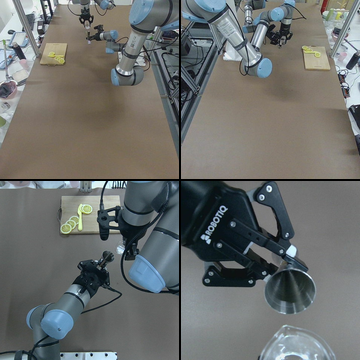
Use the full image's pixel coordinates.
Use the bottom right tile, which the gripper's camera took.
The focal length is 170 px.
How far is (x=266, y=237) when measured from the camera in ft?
0.584

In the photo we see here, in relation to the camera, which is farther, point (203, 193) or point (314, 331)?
point (314, 331)

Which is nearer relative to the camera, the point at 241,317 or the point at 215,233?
the point at 215,233

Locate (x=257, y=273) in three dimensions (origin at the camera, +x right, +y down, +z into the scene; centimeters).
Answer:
(-1.6, 0.3, 20.0)

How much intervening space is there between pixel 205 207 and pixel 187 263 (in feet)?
1.018

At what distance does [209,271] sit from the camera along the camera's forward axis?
19.1 cm

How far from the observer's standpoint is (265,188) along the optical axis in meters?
0.158

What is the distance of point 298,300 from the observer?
0.172 m

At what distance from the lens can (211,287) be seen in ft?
1.383

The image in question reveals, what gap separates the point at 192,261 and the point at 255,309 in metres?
0.191

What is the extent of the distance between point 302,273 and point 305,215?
26.0cm

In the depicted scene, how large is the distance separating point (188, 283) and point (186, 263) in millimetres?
48

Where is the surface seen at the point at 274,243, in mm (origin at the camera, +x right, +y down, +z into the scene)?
(5, -28, 183)

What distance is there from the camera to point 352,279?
374 millimetres

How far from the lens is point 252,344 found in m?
0.415

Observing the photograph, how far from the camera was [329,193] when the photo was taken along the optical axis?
370mm

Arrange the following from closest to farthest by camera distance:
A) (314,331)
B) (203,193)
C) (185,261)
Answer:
(203,193), (314,331), (185,261)
